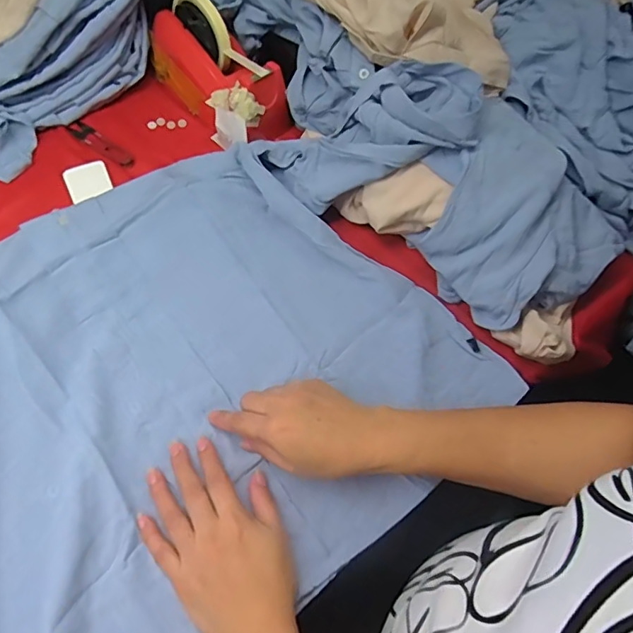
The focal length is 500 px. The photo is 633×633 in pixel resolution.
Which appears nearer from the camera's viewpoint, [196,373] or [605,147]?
[196,373]

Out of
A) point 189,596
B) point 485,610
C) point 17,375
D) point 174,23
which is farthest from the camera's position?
point 174,23

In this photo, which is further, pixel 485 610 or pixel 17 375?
pixel 17 375

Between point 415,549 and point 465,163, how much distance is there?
0.566m

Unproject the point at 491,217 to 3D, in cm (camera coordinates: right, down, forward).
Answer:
(16.3, -9.3, 46.7)

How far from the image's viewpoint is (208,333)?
492mm

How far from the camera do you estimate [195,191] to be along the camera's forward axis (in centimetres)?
53.1

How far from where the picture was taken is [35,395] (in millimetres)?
438

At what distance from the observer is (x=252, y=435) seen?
1.345 feet

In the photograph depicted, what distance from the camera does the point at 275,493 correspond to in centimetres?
42.8

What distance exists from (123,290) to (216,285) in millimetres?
92

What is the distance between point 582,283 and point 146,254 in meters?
0.440

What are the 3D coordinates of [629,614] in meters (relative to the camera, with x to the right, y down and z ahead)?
(0.127, 0.121, 0.211)

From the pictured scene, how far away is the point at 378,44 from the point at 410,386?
1.126 feet

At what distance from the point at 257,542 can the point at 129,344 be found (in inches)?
8.63

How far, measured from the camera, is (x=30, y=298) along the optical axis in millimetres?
463

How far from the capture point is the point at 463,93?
0.497 metres

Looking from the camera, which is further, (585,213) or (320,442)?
(585,213)

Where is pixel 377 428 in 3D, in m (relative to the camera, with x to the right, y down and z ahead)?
(0.047, 0.087, 0.391)

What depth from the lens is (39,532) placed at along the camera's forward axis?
0.403 meters

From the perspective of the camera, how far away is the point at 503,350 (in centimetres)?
50.6

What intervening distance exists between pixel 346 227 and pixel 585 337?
11.00 inches

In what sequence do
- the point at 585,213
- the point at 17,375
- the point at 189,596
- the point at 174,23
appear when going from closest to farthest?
the point at 189,596
the point at 17,375
the point at 585,213
the point at 174,23
